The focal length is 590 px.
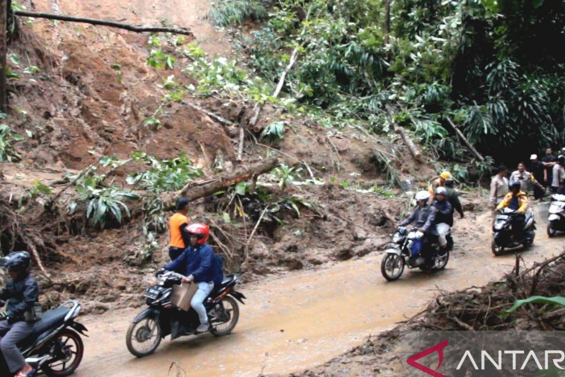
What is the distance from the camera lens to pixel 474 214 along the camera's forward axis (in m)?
14.7

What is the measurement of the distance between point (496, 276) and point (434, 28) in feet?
42.1

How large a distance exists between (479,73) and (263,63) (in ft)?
24.6

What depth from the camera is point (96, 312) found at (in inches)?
348

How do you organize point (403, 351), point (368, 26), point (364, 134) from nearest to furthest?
point (403, 351) < point (364, 134) < point (368, 26)

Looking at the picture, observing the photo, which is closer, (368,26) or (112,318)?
(112,318)

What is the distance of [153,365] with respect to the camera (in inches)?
269

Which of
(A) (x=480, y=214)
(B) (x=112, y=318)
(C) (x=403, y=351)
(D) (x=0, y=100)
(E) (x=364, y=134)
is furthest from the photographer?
(E) (x=364, y=134)

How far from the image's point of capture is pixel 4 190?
33.5ft

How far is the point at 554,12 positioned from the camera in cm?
857

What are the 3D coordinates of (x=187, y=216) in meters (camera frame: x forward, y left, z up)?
(10.92, 1.76, -0.52)

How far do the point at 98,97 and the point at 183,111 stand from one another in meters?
2.12

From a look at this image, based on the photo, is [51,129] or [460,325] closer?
[460,325]

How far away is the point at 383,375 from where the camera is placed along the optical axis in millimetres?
5556

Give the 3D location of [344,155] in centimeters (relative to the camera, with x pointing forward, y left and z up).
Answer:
(1645, -174, 91)

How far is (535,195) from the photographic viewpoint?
55.8ft

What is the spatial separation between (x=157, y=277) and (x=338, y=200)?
21.4ft

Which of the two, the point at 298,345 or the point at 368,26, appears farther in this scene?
the point at 368,26

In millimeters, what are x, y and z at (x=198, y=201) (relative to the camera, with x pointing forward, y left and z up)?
(11343, 1616, -246)

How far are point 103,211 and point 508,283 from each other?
7.04 meters

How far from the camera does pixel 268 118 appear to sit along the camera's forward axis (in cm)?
1597

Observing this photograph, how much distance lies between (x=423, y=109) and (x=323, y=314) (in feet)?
41.7

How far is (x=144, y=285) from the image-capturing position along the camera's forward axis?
9.62 m
